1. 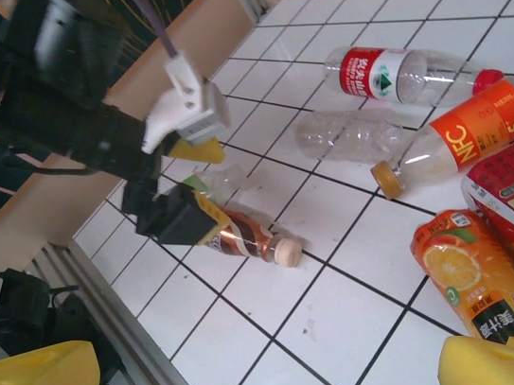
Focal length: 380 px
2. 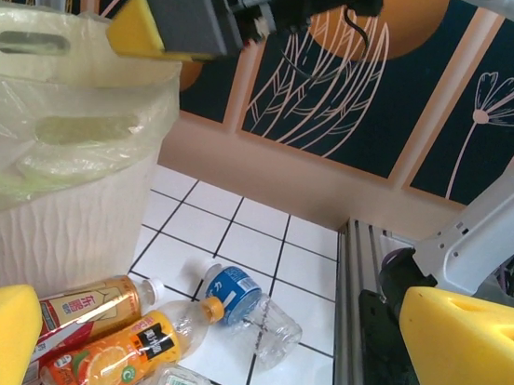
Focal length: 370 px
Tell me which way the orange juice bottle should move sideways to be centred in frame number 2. right
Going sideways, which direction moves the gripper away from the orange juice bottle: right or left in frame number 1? left
